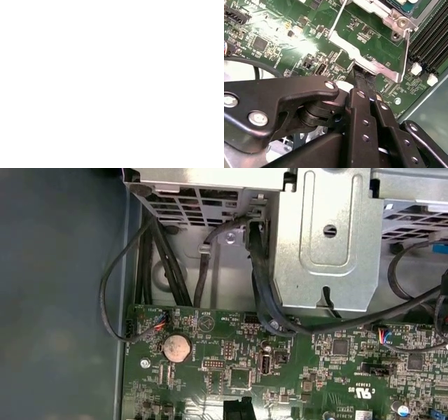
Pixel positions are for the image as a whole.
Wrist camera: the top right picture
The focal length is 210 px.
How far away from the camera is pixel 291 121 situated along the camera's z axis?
10.6 cm

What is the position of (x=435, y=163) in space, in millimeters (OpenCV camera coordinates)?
(49, 39, 100)

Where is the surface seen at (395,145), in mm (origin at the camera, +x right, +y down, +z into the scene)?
(25, 26, 89)

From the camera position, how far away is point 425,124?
0.196 meters

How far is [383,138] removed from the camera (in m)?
0.100

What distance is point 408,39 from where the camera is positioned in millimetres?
192

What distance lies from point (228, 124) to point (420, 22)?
174mm

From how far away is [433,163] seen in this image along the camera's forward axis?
101mm

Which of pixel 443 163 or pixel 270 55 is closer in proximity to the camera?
pixel 443 163

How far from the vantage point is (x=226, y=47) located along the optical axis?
0.181 metres

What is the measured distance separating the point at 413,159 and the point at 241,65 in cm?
19.5

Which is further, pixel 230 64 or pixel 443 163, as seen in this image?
pixel 230 64

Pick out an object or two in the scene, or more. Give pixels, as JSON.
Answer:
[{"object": "cpu cover", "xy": [370, 62]}]

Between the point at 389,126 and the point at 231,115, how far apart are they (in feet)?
0.228

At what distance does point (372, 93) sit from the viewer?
139mm

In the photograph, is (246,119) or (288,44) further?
(288,44)

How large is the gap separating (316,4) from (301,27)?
0.103ft

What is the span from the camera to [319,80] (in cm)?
11.5
